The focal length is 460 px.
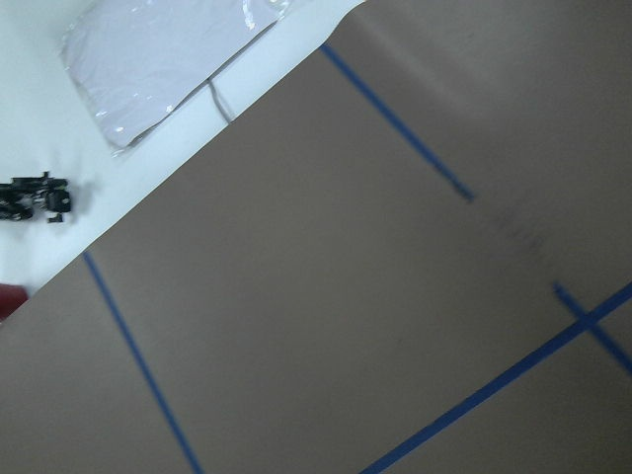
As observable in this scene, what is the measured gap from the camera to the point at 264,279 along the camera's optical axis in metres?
0.48

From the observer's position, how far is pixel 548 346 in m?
0.39

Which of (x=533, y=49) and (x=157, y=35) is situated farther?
(x=157, y=35)

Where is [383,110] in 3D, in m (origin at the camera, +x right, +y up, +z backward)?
(0.071, 0.137, -0.485)

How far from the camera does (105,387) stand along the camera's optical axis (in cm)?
50.5

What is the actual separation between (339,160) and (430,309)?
0.18 m

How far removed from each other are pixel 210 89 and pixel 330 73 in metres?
0.18

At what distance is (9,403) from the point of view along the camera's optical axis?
21.03 inches

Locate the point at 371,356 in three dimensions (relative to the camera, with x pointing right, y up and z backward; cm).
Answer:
(5.2, -10.9, -42.8)

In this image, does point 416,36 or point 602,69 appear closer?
point 602,69

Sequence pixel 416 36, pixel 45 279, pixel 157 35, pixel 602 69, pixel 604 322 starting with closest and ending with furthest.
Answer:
pixel 604 322 → pixel 602 69 → pixel 416 36 → pixel 45 279 → pixel 157 35

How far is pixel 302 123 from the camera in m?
0.51

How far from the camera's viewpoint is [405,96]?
0.48m

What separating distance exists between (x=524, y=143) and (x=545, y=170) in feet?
0.11

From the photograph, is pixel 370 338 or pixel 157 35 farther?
pixel 157 35

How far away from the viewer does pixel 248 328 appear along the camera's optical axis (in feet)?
1.54

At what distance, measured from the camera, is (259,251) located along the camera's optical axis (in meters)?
0.49

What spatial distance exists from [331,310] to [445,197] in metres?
0.16

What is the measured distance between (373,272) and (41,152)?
54.7 centimetres

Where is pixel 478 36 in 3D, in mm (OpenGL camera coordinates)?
(167, 211, -474)

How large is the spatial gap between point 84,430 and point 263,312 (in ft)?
0.79

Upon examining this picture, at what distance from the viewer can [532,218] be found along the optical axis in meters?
0.42

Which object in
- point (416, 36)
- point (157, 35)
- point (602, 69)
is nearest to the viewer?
point (602, 69)
